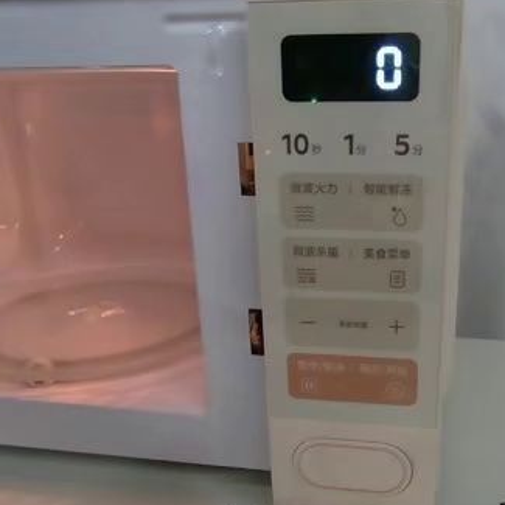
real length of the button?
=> It comes to about 0.057 m.
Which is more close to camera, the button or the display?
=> Looks like the display.
